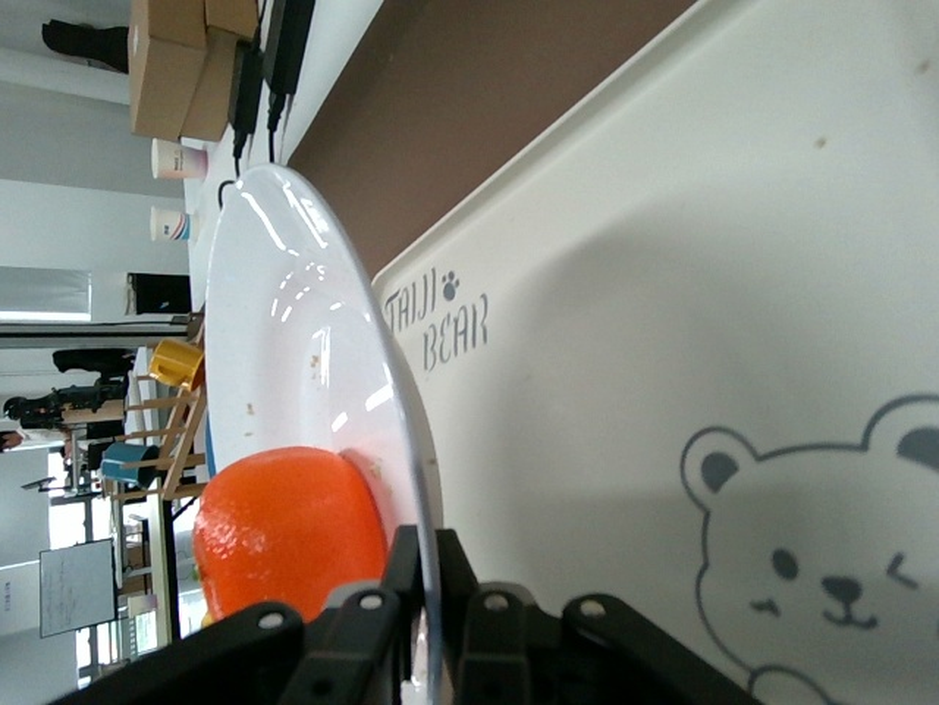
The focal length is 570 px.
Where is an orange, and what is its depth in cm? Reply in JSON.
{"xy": [288, 525], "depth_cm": 18.9}
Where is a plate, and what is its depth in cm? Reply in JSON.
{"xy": [304, 370], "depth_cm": 24.8}
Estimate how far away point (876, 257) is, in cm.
17.2
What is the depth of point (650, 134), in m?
0.238
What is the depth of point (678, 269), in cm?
22.9
